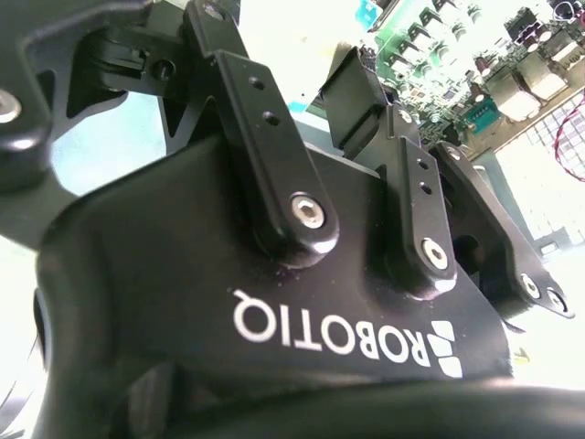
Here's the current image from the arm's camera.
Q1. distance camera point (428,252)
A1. 83 millimetres.

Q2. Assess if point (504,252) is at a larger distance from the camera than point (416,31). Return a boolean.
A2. False

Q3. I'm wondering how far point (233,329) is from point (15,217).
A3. 46 millimetres.

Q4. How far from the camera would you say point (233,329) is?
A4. 60 millimetres.

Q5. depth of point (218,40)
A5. 108 millimetres.

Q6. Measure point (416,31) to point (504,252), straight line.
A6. 174 millimetres.

